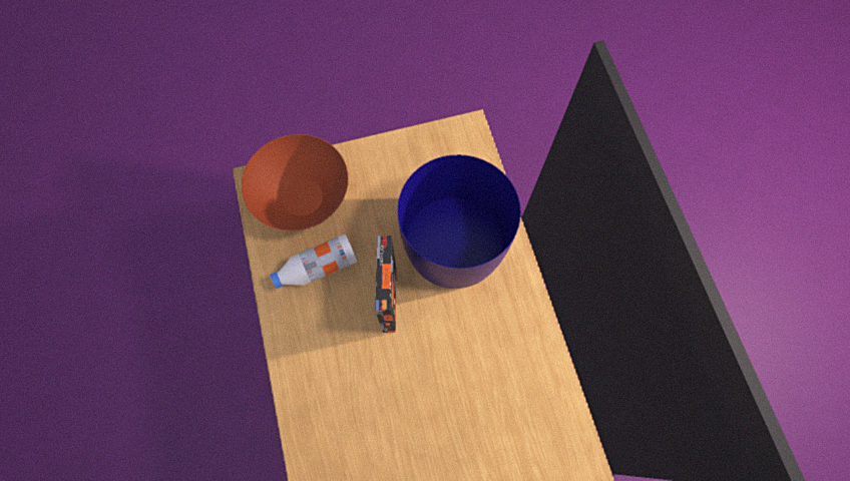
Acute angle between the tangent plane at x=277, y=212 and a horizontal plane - 46°
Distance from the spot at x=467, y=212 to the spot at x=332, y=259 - 11.1 inches
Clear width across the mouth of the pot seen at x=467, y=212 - 8.1 inches
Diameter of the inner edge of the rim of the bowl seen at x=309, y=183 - 7.8 inches
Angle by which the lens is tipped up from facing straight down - 20°
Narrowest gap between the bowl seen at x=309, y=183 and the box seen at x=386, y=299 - 4.7 inches
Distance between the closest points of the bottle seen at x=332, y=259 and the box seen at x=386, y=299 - 1.9 inches
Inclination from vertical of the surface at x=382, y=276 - 90°
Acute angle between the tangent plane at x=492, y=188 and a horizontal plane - 87°
